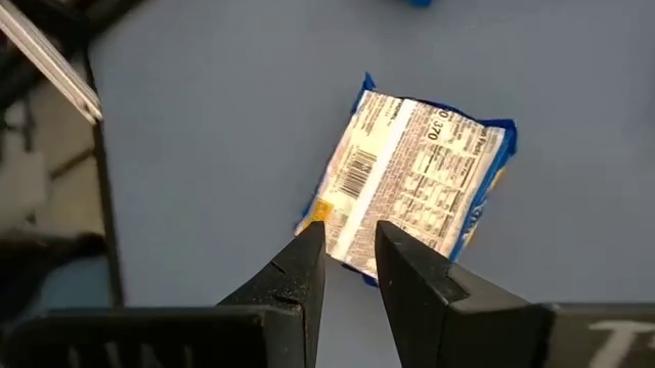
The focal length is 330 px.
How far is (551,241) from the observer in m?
0.19

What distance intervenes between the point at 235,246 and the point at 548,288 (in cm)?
21.5

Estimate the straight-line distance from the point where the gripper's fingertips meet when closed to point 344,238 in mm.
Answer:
96

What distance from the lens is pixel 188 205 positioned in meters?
0.30

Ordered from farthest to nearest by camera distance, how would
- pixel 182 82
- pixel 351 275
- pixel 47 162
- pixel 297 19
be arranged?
pixel 47 162 > pixel 182 82 > pixel 297 19 > pixel 351 275

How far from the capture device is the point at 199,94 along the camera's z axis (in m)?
0.32

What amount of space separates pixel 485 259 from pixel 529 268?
2.3cm

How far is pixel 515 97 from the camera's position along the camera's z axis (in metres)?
0.21

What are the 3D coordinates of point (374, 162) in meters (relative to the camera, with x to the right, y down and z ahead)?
(0.030, -0.012, 0.206)

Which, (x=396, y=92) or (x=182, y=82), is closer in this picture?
(x=396, y=92)

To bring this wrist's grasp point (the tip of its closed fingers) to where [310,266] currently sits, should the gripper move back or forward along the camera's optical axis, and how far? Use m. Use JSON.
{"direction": "back", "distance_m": 0.035}

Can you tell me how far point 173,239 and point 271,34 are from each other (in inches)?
8.06

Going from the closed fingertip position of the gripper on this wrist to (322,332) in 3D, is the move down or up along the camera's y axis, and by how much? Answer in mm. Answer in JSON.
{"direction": "down", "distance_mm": 85}

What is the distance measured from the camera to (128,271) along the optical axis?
0.31 metres

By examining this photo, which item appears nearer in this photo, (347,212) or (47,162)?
(347,212)

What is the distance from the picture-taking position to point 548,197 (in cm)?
19.2

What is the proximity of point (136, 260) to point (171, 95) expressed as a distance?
0.17 m

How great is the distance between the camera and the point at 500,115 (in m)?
0.21

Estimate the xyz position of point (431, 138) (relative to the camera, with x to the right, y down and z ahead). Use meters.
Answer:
(0.062, -0.026, 0.196)

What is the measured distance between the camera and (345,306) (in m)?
0.23

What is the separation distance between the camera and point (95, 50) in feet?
1.34

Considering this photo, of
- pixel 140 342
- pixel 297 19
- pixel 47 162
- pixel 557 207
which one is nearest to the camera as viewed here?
pixel 140 342

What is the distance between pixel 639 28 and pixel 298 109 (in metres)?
0.22

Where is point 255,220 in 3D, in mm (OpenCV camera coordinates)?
(-56, 31, 268)

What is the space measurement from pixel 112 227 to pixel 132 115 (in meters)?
0.12

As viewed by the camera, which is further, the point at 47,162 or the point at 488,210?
the point at 47,162

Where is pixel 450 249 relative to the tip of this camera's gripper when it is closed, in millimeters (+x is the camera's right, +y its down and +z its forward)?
(58, 19, 73)
